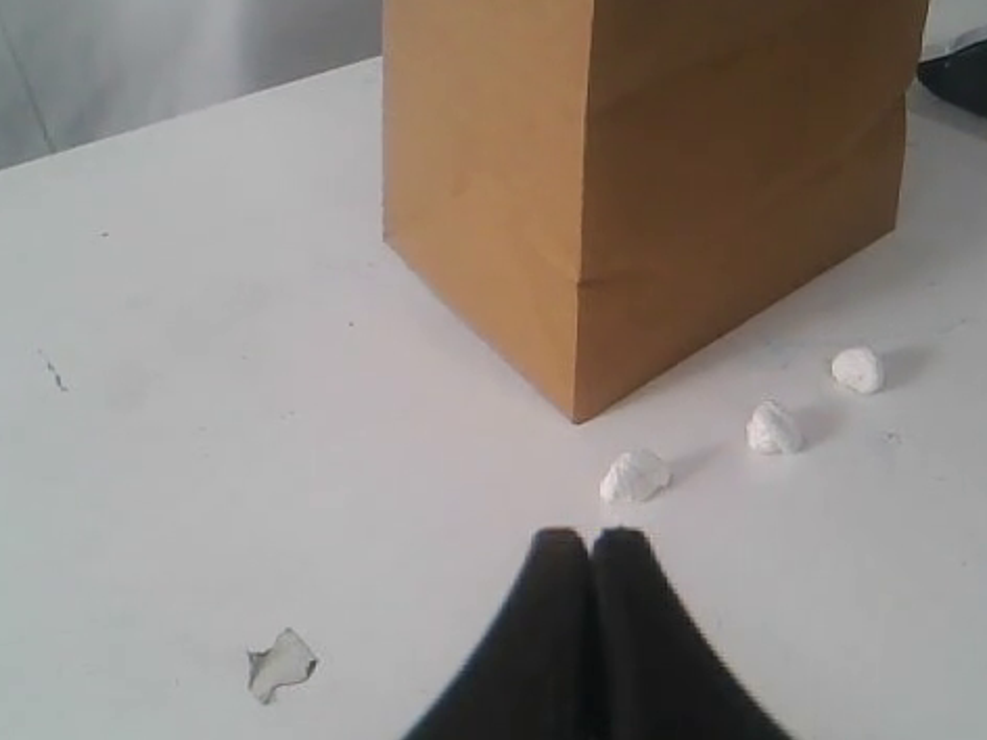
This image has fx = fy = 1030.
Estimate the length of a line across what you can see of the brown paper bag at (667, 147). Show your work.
Physical size ≈ 23.3 cm
Opposite edges: (385, 147), (902, 147)
Apparent size = 902 − 385 = 517 px
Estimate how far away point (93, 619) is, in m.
0.338
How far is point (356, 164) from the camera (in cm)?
62.1
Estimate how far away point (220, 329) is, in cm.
48.1
